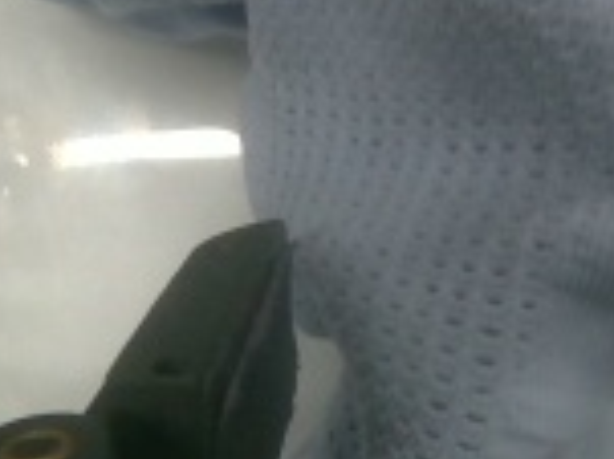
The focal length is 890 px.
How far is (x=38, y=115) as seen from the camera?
196mm

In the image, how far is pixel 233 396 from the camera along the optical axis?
0.246ft

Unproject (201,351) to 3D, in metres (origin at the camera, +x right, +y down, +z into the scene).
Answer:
(-0.009, 0.010, 0.077)

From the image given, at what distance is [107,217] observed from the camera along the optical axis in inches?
7.74

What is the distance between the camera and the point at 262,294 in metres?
0.09

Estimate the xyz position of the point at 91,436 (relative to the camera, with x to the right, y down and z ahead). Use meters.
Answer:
(-0.016, 0.016, 0.070)

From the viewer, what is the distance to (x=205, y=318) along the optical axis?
0.272ft

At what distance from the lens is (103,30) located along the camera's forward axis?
19.6cm

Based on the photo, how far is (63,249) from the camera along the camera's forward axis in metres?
0.20

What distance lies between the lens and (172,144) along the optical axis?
0.20 metres

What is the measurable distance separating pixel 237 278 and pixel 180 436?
2.3cm

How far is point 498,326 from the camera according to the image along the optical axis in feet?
0.30

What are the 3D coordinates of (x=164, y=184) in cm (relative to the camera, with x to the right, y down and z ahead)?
(-3.0, -1.0, 19.6)
